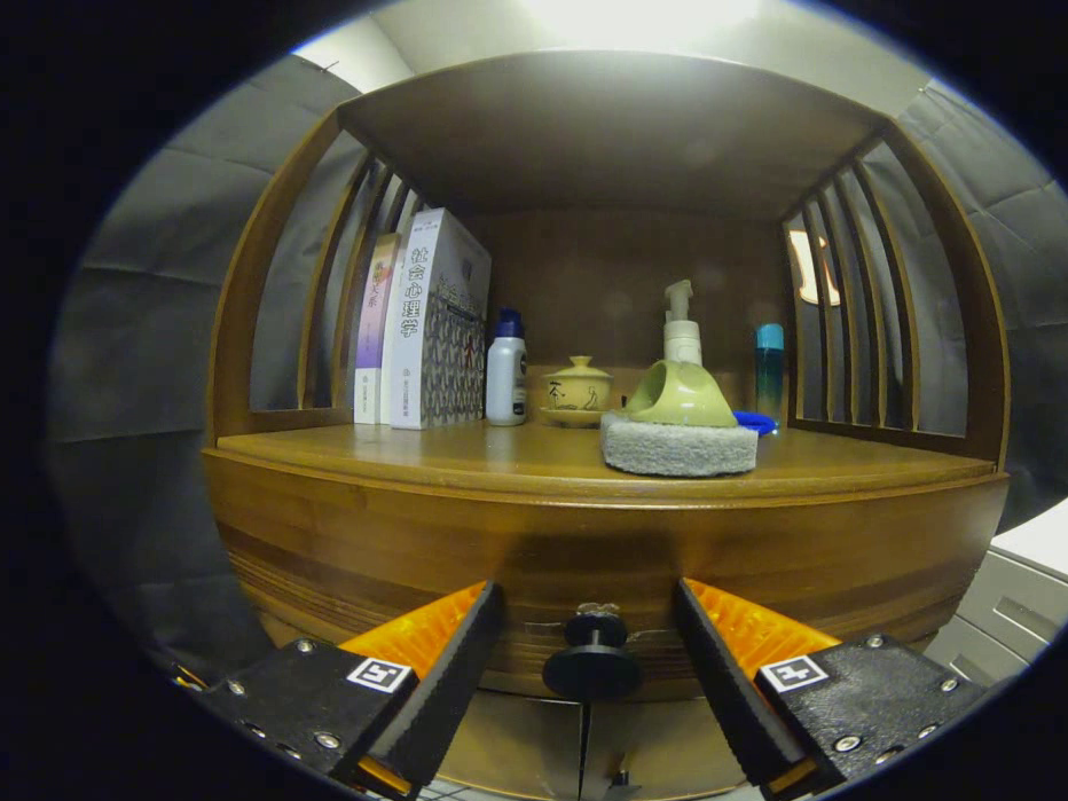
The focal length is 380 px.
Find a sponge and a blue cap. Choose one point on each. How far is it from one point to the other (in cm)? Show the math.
Sponge: pixel (651, 448), depth ≈ 15.7 cm
Blue cap: pixel (768, 334), depth ≈ 38.1 cm
Offset in the image plane ≈ 22.3 cm
Depth offset = 38.1 - 15.7 = 22.4 cm
Straight-line distance = √(offset in the image plane² + depth offset²) = √(22.3² + 22.4²) = 31.6 cm
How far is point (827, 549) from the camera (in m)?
0.139
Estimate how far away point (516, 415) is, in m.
0.384
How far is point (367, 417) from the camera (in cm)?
33.1
